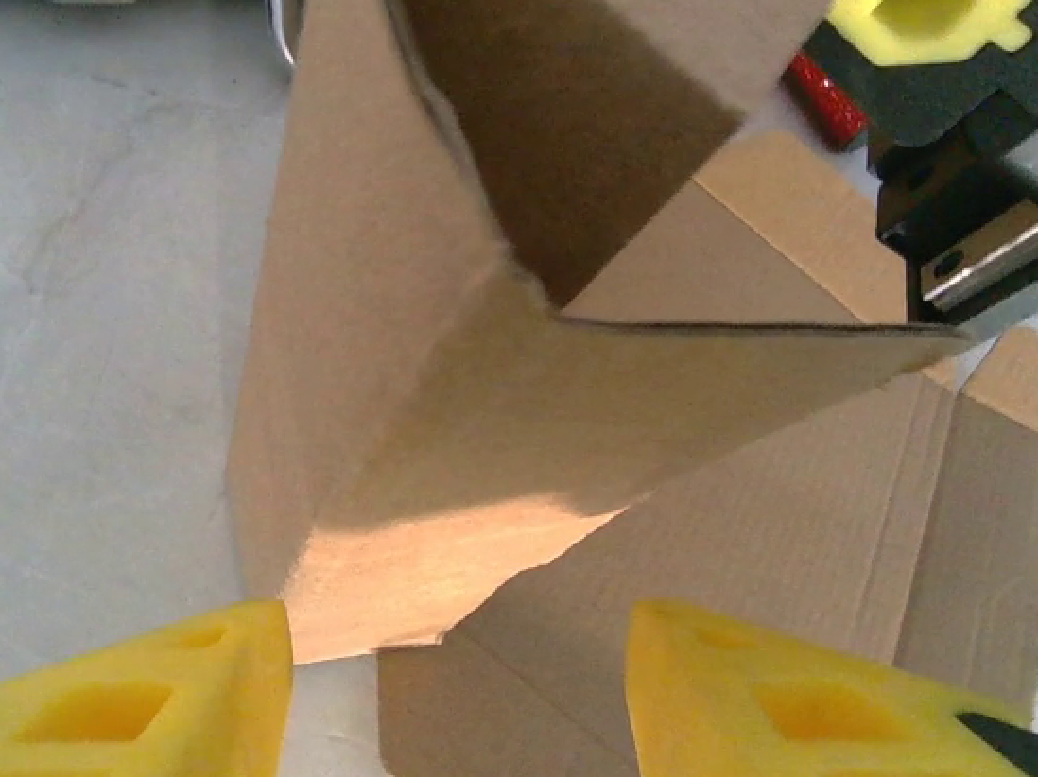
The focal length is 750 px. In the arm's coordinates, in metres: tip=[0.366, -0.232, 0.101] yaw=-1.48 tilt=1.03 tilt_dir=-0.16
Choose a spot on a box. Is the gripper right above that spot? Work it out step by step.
Box: at (878, 530)
Where the gripper would land: (318, 703)
Gap right in the picture ≈ 0.176 m
Gap up in the picture ≈ 0.055 m
Picture right, in the arm's axes = (cos(yaw), sin(yaw)) = (cos(-1.48), sin(-1.48)) = (0.091, -0.996)
Picture up, in the arm's axes = (-sin(yaw), cos(yaw)) = (0.996, 0.091)
Move = gap right * picture right + gap up * picture up = 0.176 * (0.091, -0.996) + 0.055 * (0.996, 0.091) = (0.071, -0.170) m
New position = tip + move = (0.366, -0.232) + (0.071, -0.170) = (0.437, -0.402) m
Distance to move = sqrt(0.071^2 + (-0.170)^2) = 0.184 m
Lined up (within 0.02 m)? 0.184 >= 0.02, so no
